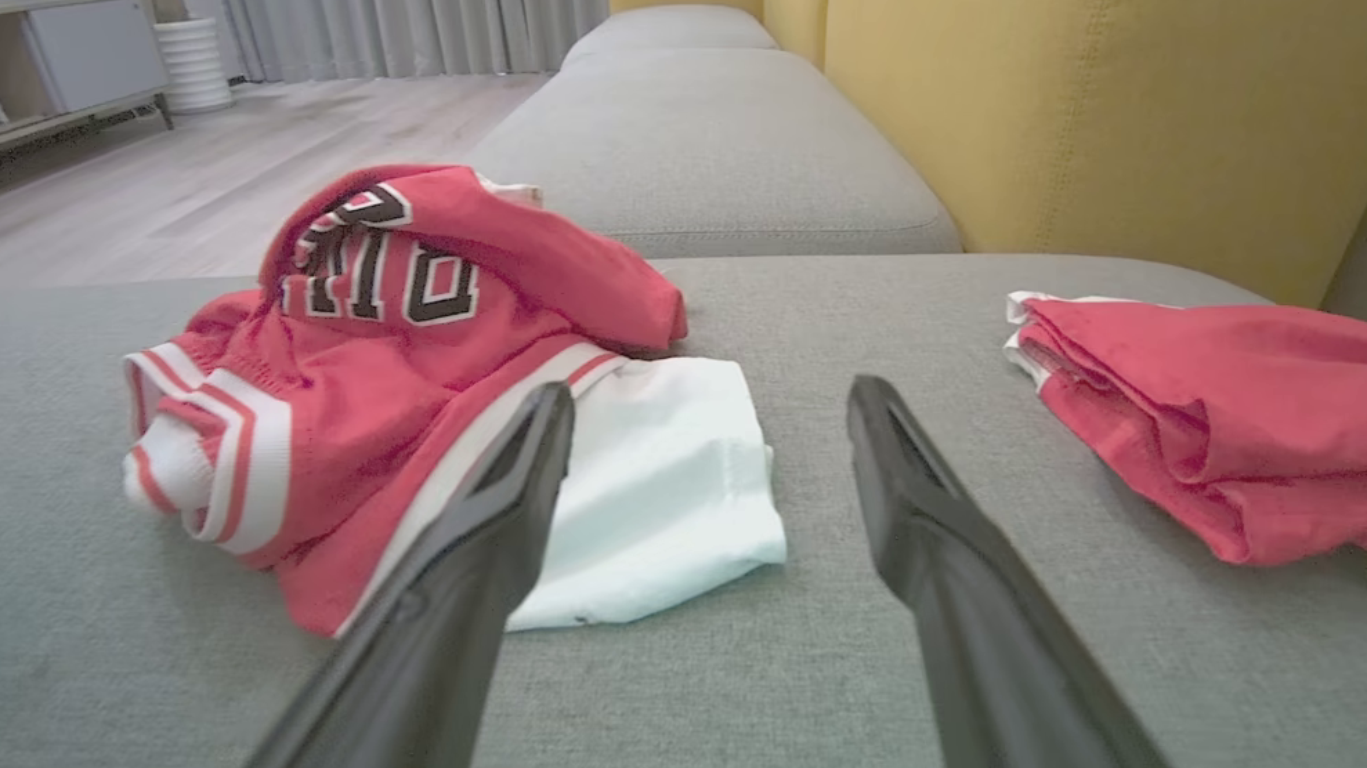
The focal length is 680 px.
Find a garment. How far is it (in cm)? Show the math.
Location: (347, 376)
Opposite edges: (187, 530), (557, 216)
Apparent size = sqrt((557 - 187)^2 + (530 - 216)^2) = 485 px
Real size: about 15.4 cm
Distance from the camera = focal length * real size / apparent size = 680 * 15.4 / 485 = 21.6 cm
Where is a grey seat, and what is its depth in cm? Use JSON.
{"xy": [65, 652], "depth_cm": 19.6}
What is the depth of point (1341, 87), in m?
0.507
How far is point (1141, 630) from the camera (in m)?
0.201
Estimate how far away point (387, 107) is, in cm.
283.2
